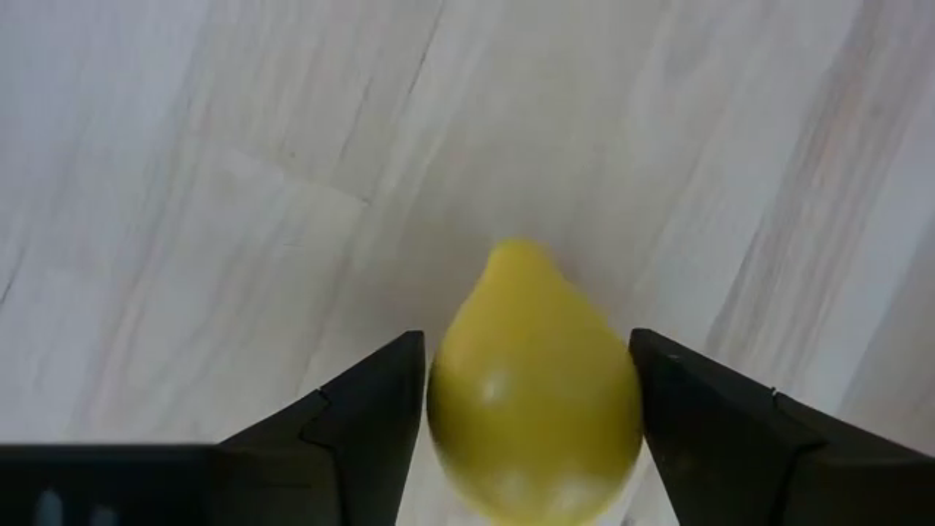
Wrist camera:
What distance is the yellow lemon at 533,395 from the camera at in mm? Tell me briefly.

Around 82mm.

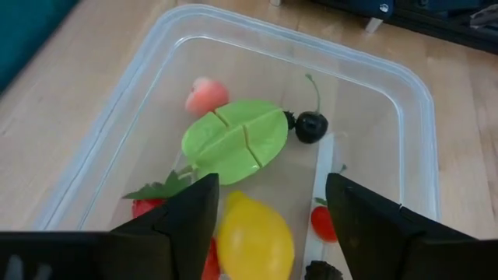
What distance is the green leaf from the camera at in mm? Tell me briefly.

Around 147mm.

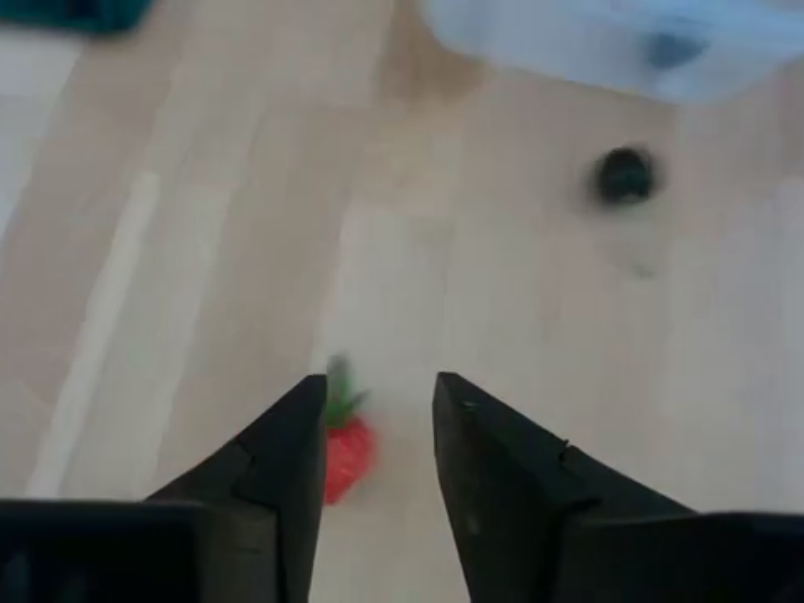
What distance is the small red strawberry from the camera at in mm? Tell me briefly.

Around 186mm.

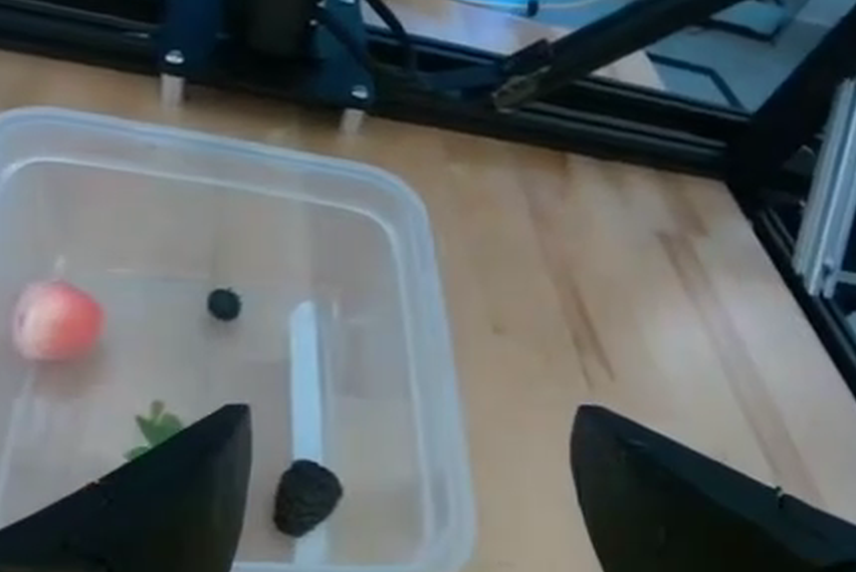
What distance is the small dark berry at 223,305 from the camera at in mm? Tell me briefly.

Around 276mm.

